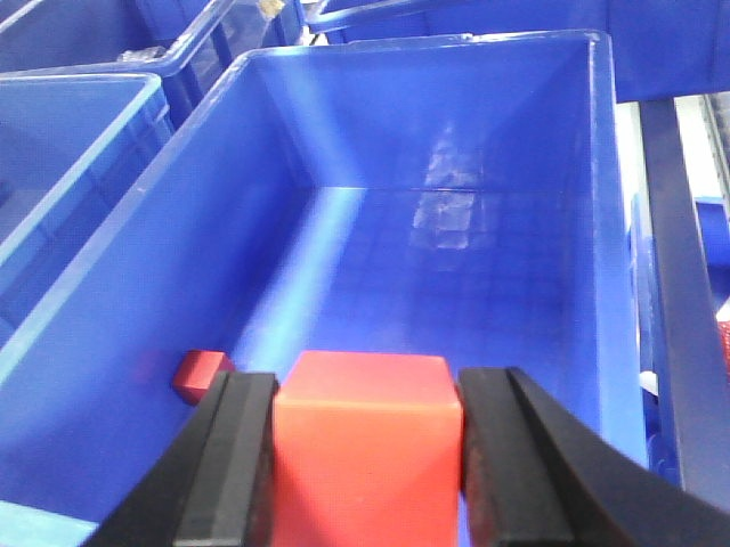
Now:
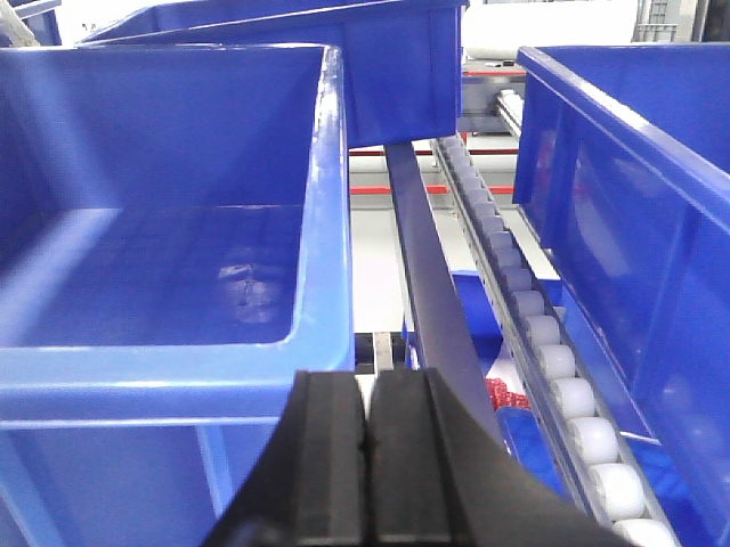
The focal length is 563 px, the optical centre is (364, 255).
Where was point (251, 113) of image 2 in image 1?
[499, 105]
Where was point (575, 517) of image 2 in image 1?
on the gripper
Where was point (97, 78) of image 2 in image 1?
[350, 76]
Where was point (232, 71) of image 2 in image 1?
[484, 65]
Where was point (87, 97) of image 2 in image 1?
[340, 93]
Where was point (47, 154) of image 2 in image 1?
[304, 141]
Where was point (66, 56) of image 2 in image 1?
[322, 59]
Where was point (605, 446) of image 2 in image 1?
out of view
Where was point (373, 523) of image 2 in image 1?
on the gripper
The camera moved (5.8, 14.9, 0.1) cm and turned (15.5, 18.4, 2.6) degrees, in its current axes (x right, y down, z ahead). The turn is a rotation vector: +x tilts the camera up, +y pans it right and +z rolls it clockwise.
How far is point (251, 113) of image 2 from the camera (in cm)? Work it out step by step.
Match in image 1: (499, 105)
Lens distortion: small
Without the rotation = (499, 105) rotated by (-15.5, -18.4, -2.6) degrees = (310, 262)
Shift in y = 262 - 113 = 149 px
Pixels from centre = 262 - 255 = 7 px
Depth = (focal length × move down - pixels from centre × move ahead) / shift = (563 × 14.9 - 7 × 0.1) / 149 = (8388.7 - 0.7) / 149 = 8388 / 149 = 56.3 cm
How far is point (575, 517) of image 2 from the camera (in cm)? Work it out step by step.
Match in image 1: it moves with the camera, so can't triangulate
Estimated depth ≈ 6.8 cm
